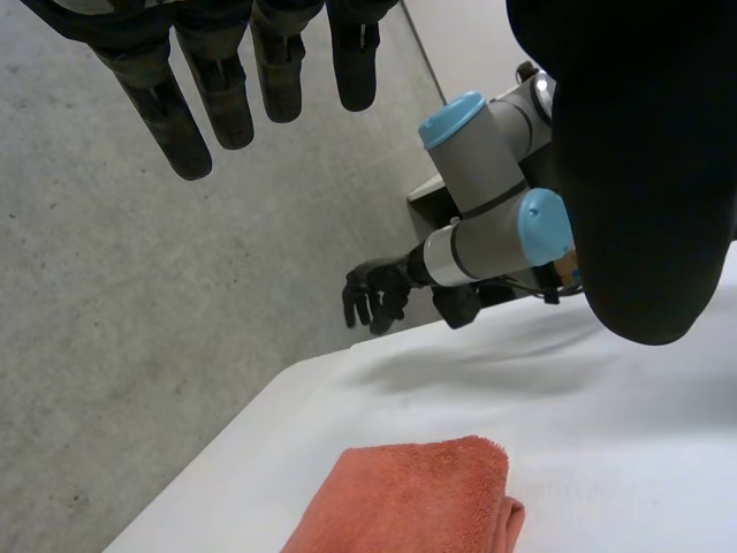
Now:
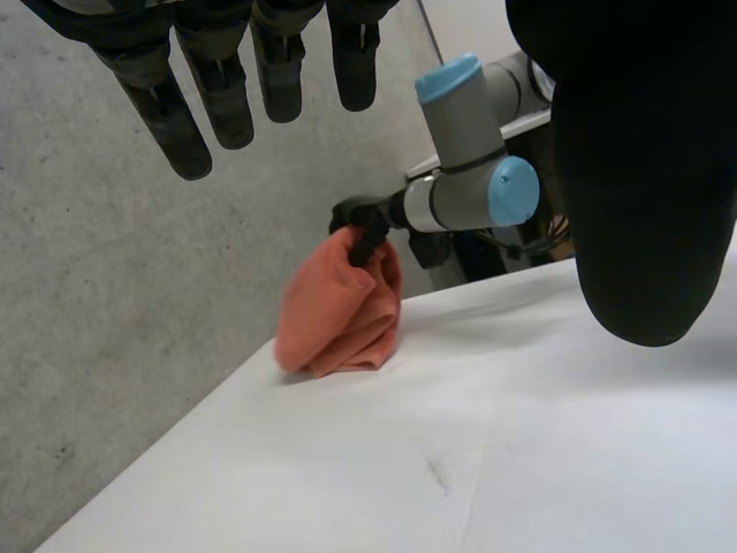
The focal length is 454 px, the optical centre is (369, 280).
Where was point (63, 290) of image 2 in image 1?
[74, 334]
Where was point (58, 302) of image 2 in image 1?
[69, 346]
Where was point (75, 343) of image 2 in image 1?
[86, 388]
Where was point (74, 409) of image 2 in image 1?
[86, 455]
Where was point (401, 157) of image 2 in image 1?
[402, 180]
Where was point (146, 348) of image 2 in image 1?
[157, 388]
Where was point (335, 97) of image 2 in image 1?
[336, 125]
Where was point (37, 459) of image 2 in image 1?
[50, 509]
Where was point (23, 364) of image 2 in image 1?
[35, 412]
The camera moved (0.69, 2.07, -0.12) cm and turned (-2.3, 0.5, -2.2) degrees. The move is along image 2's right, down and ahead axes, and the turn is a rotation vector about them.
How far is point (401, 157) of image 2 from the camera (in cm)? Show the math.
Match in image 1: (402, 180)
Lens distortion: small
With the camera's turn undone = (402, 180) rotated by (2.3, -0.5, 2.2) degrees = (403, 162)
Disparity in y = 162 − 157 = 5 px, too small to triangulate
Depth ≈ 176.1 cm
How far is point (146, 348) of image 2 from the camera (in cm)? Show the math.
Match in image 1: (157, 388)
Lens distortion: small
With the camera's turn undone = (157, 388) rotated by (2.3, -0.5, 2.2) degrees = (150, 361)
Disparity in y = 361 − 348 = 13 px
Pixels from centre = 361 − 280 = 81 px
Depth = (focal length × move down − pixels from centre × move ahead) ÷ disparity = (454 × 2.07 − 81 × (-0.12)) ÷ 13 = (939.78 − (-9.72)) ÷ 13 = 949.5 ÷ 13 = 73.0 cm
